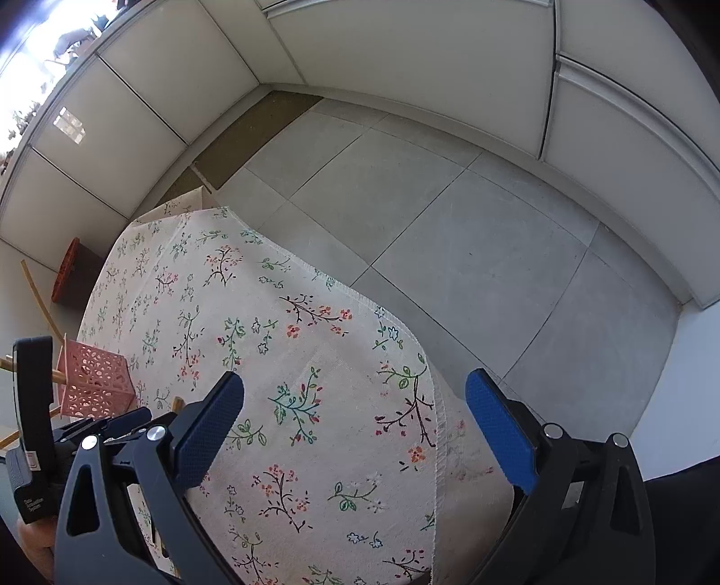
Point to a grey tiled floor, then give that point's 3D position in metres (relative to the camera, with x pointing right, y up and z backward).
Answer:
(450, 226), at (0.172, 0.130, -0.473)

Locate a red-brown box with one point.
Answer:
[67,270]

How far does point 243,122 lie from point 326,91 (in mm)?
420

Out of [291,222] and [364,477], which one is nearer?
[364,477]

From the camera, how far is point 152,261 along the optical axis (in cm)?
31.9

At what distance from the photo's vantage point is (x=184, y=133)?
2.667 feet

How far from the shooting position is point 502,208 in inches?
17.72

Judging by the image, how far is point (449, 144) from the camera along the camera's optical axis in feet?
1.767

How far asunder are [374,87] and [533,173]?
16.34 inches

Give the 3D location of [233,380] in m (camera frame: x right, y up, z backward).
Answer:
(-0.047, -0.032, -0.097)

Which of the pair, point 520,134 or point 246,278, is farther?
point 520,134

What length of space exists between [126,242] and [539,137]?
2.384 ft

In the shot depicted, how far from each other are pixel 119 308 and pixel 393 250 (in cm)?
48.3

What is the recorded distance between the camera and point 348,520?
0.454 feet

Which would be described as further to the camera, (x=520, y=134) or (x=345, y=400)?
(x=520, y=134)

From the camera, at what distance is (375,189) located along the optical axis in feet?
1.820

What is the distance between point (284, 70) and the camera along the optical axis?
666 millimetres

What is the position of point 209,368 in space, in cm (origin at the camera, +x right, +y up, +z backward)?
(-12.8, -6.2, -21.5)

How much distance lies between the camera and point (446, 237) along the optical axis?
0.468 m
